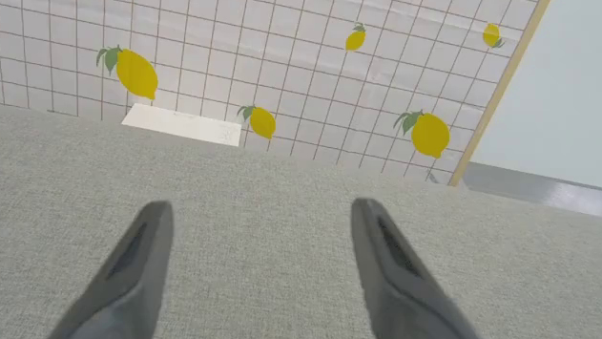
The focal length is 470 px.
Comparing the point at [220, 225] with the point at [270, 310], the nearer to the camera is the point at [270, 310].
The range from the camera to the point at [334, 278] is eleven inches.
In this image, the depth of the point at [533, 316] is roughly twelve inches.
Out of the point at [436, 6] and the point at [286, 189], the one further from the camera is the point at [436, 6].
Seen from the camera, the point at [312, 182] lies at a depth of fifteen inches.
